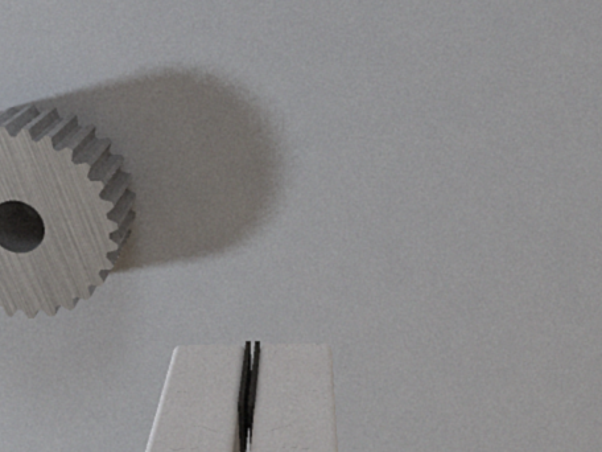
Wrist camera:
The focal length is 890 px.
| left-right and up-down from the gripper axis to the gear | left by 59 millimeters and up by 7 millimeters |
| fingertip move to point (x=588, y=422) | right by 87 millimeters, down by 52 millimeters and forward by 62 millimeters |
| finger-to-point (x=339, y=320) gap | 70 millimeters |
